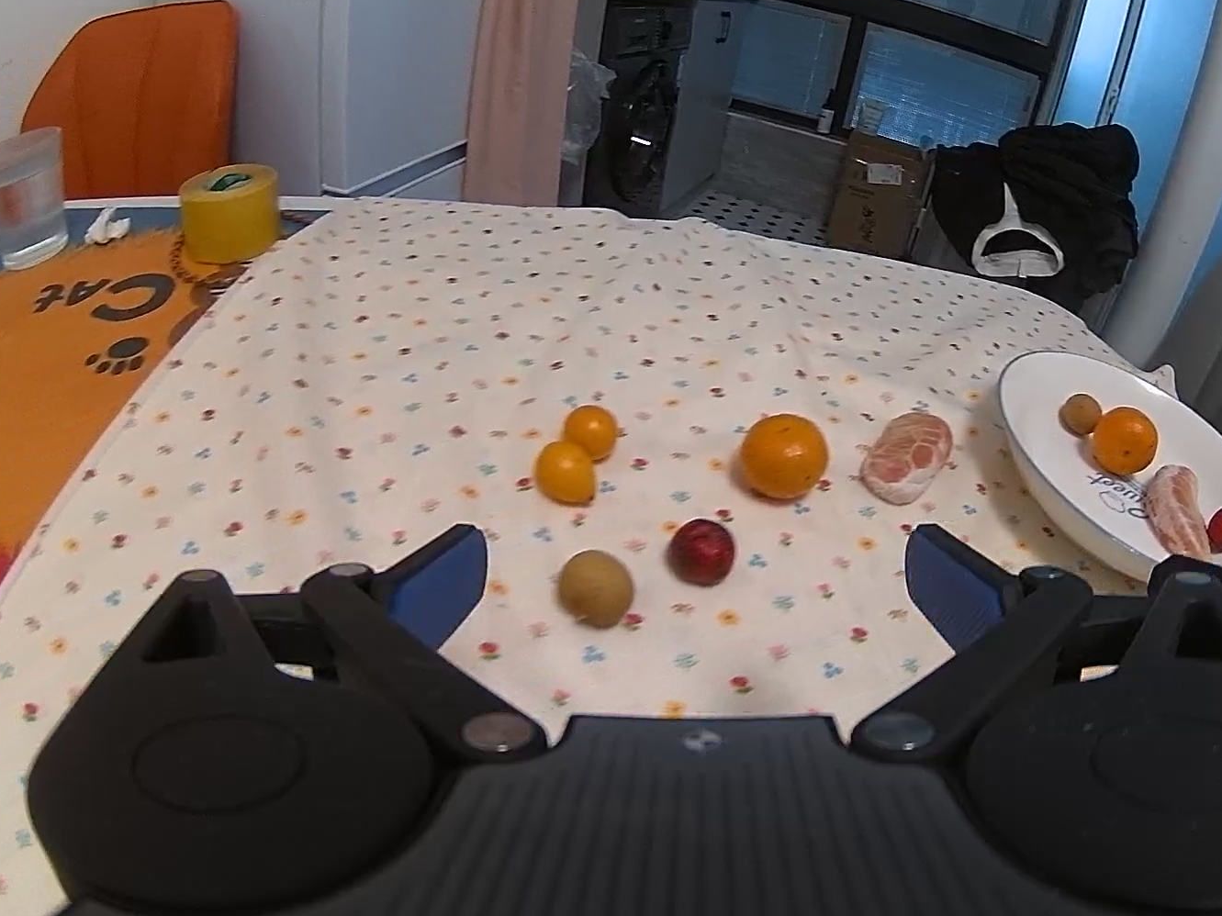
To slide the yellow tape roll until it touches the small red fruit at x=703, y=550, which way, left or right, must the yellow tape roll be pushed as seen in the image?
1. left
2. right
2. right
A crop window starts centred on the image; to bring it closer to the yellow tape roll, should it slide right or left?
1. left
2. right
1. left
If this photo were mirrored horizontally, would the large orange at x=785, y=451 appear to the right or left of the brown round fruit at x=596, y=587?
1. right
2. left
2. left
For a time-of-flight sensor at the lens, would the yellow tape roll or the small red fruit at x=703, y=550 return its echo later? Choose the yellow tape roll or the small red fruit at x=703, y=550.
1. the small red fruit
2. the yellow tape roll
2. the yellow tape roll
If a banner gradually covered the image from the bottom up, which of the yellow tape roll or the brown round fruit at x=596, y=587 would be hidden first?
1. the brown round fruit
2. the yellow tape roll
1. the brown round fruit
